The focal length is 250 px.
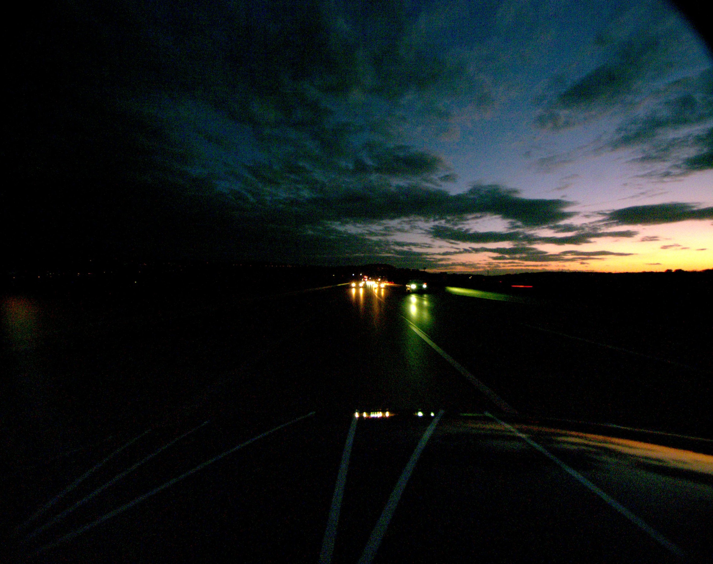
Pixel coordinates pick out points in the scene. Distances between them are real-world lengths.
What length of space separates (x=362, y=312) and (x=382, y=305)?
11.4 ft

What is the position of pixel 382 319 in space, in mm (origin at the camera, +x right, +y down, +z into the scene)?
(1053, 1484, 10809)

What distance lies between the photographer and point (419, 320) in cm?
1012

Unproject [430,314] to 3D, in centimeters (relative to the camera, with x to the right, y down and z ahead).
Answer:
(341, 141, 1173)

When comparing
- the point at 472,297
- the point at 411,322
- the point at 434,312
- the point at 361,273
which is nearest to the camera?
the point at 411,322

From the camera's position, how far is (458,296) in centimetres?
2305

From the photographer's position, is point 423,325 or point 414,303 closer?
point 423,325

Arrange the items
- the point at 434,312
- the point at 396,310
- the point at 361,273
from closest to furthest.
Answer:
the point at 434,312, the point at 396,310, the point at 361,273

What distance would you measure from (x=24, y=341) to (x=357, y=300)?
1734 cm

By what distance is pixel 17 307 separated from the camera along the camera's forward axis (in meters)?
23.7

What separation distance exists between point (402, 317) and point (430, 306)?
5.09 m

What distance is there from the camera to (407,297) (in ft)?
74.4

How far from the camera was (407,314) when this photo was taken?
12179 millimetres

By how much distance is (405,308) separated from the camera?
1483 centimetres

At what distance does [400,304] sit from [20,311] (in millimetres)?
31938

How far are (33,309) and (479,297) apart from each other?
39574mm

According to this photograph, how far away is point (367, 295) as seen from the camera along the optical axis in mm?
27458

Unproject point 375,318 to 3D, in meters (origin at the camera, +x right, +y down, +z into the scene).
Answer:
(0.80, 1.51, 11.17)

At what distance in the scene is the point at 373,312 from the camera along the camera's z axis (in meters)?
13.3

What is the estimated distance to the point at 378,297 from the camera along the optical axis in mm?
24014

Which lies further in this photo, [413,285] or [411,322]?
[413,285]

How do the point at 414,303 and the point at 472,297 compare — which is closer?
the point at 414,303

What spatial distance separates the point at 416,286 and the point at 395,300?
1362cm
